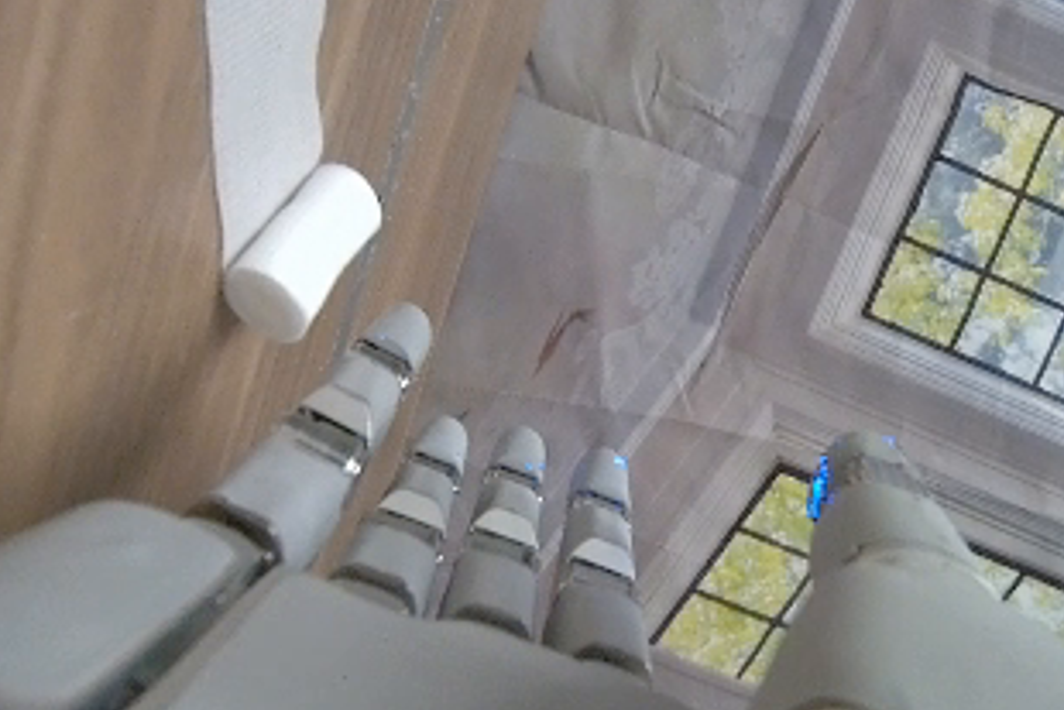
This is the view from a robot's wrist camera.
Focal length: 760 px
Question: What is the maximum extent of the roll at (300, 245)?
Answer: 5.6cm

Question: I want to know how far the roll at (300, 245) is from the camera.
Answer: 20.4cm

